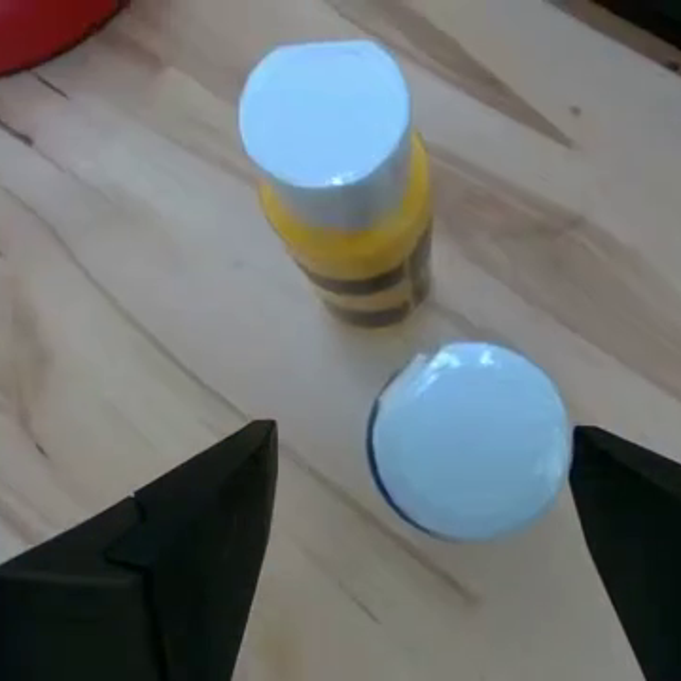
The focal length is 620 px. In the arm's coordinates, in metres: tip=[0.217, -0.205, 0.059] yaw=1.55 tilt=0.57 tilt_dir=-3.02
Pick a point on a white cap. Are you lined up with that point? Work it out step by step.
White cap: at (470, 439)
Spot straight below the gripper: (429, 447)
Error right in the picture: about 0.005 m
Error up in the picture: about 0.000 m
Picture right, in the arm's axes = (cos(yaw), sin(yaw)) = (cos(1.55), sin(1.55)) = (0.021, 1.000)
Picture up, in the arm's axes = (-sin(yaw), cos(yaw)) = (-1.000, 0.021)
Move = error right * picture right + error up * picture up = 0.005 * (0.021, 1.000) + 0.000 * (-1.000, 0.021) = (0.000, 0.005) m
New position = tip + move = (0.217, -0.205) + (0.000, 0.005) = (0.217, -0.200) m
Distance to move = sqrt(0.000^2 + 0.005^2) = 0.005 m
Lined up (within 0.02 m)? 0.005 < 0.02, so yes
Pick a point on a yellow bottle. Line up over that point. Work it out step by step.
Yellow bottle: at (330, 180)
Spot straight below the gripper: (429, 447)
Error right in the picture: about -0.014 m
Error up in the picture: about 0.039 m
Picture right, in the arm's axes = (cos(yaw), sin(yaw)) = (cos(1.55), sin(1.55)) = (0.021, 1.000)
Picture up, in the arm's axes = (-sin(yaw), cos(yaw)) = (-1.000, 0.021)
Move = error right * picture right + error up * picture up = -0.014 * (0.021, 1.000) + 0.039 * (-1.000, 0.021) = (-0.039, -0.013) m
New position = tip + move = (0.217, -0.205) + (-0.039, -0.013) = (0.178, -0.218) m
Distance to move = sqrt((-0.039)^2 + (-0.013)^2) = 0.041 m
Lined up to begin with (within 0.02 m)? 0.041 >= 0.02, so no
